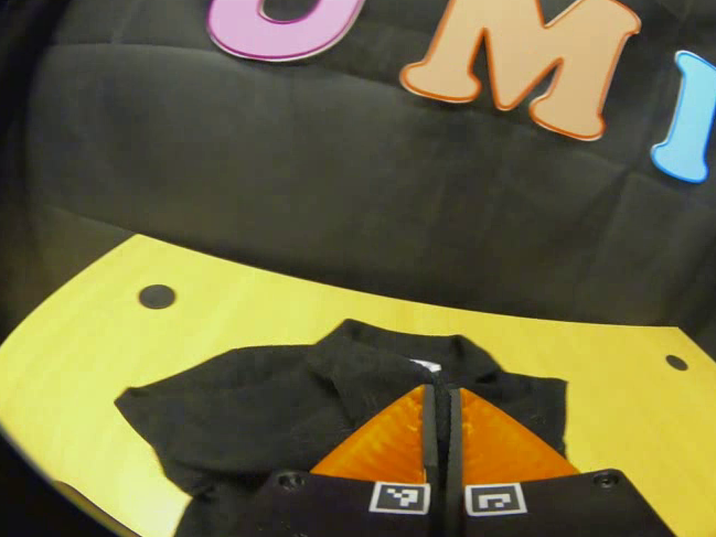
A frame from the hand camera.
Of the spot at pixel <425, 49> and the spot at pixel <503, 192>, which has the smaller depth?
the spot at pixel <425, 49>

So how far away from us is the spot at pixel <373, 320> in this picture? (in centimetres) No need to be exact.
47 cm

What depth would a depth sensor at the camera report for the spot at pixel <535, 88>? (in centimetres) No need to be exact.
38 cm

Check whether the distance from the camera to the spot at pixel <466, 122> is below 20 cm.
no

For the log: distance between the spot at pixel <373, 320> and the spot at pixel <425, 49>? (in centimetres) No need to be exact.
43 cm

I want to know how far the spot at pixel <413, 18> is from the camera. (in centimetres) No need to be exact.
36 cm

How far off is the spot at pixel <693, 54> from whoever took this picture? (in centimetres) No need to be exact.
28 cm

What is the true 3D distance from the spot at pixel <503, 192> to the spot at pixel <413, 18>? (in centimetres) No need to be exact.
32 cm

